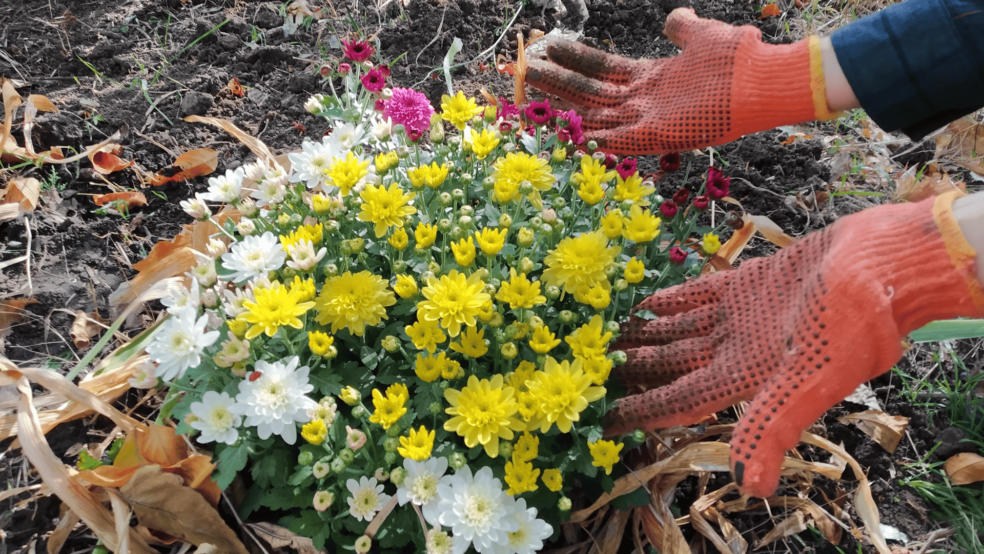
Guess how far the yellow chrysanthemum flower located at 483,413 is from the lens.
0.396m

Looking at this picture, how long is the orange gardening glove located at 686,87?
0.237m

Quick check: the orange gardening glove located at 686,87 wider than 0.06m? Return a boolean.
true

